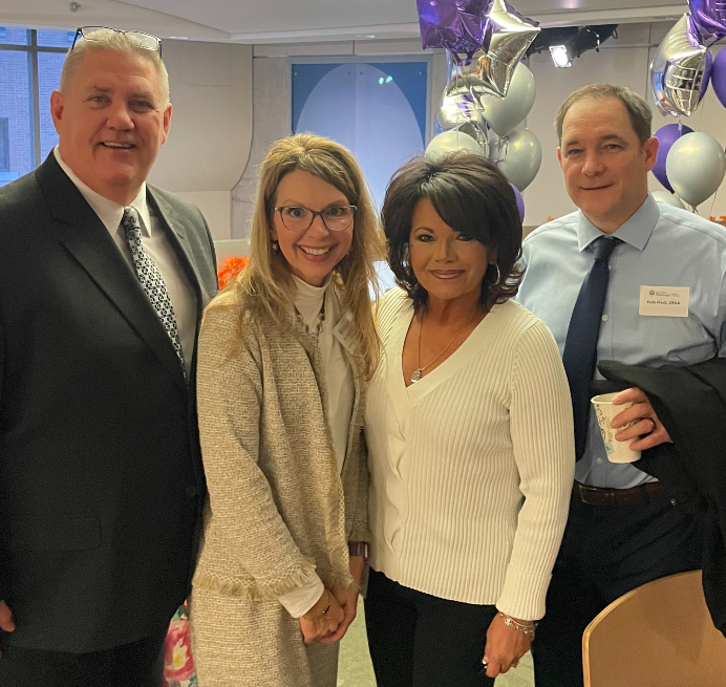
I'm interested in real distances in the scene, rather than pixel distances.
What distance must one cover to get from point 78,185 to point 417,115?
8049mm

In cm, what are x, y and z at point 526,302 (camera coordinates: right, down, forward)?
(41, -10, 217)

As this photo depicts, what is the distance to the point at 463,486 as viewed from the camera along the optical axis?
5.63 ft

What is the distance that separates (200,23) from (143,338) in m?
6.85

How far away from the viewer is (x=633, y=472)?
1967mm

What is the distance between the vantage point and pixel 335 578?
5.85 feet

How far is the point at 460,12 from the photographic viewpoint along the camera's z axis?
9.79 ft

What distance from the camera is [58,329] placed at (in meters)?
1.59

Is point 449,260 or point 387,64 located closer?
point 449,260

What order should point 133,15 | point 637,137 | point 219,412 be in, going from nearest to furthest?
point 219,412 → point 637,137 → point 133,15

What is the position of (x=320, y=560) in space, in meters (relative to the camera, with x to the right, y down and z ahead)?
(-0.09, 0.45, 1.79)

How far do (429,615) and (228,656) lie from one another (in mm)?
415

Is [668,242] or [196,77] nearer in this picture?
[668,242]

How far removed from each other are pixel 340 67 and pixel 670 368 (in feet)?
27.9

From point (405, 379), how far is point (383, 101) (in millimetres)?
8258

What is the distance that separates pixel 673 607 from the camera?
171cm

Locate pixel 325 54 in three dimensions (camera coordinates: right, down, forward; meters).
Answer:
(-0.42, -3.27, 9.62)

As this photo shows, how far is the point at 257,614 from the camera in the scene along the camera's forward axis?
5.57 ft

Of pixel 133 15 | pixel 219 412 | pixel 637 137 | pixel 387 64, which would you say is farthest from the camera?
pixel 387 64

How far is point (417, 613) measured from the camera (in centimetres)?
180

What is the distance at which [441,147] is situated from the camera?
3.37m

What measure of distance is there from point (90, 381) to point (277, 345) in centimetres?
36

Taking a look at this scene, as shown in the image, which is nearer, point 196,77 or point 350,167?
point 350,167
